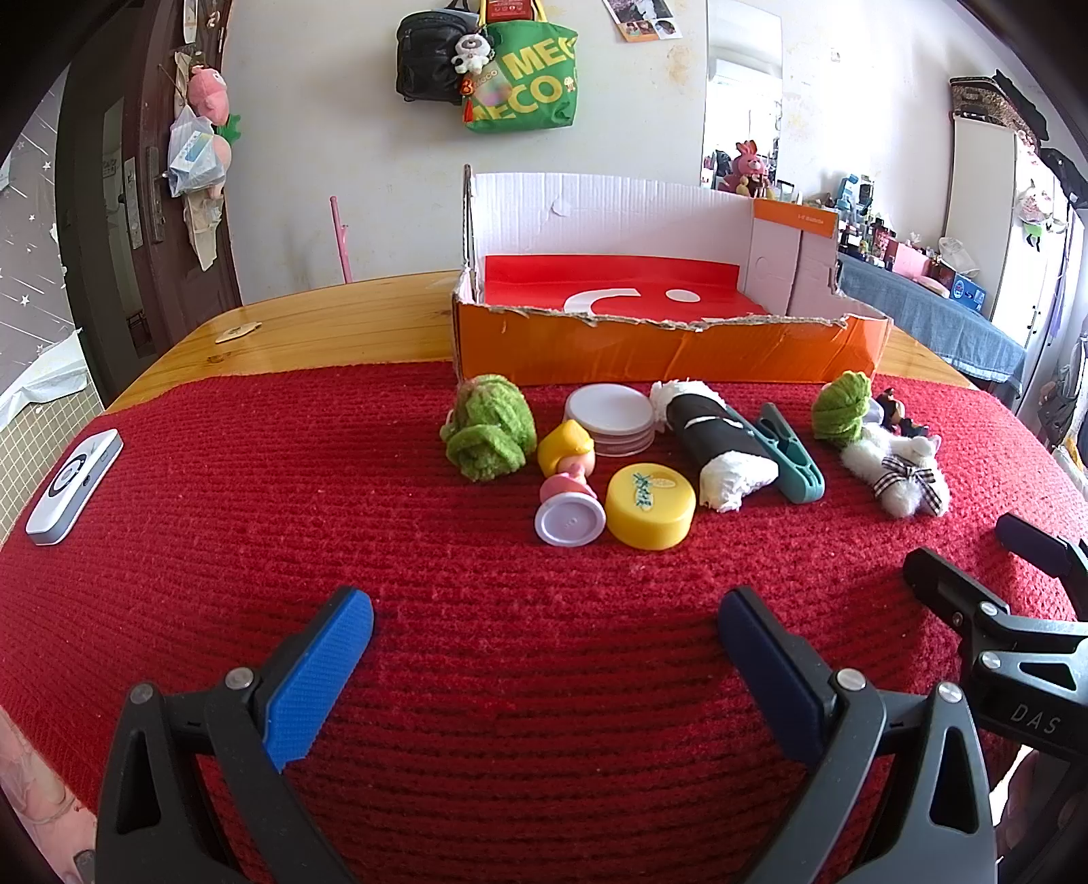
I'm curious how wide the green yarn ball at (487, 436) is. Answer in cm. 3.3 cm
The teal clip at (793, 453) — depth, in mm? 152 mm
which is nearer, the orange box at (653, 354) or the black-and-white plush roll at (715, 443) the black-and-white plush roll
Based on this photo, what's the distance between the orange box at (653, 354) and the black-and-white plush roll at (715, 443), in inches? 2.7 in
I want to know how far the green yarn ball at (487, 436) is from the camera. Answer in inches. 5.4 in
